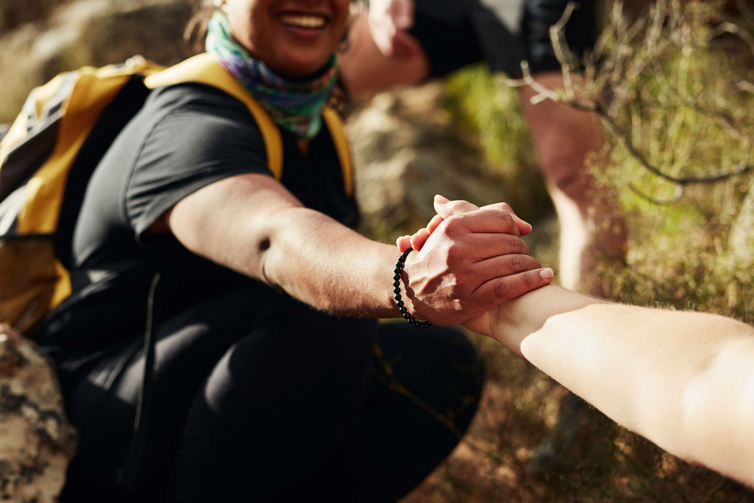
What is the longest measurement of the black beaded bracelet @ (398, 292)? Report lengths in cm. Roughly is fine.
6
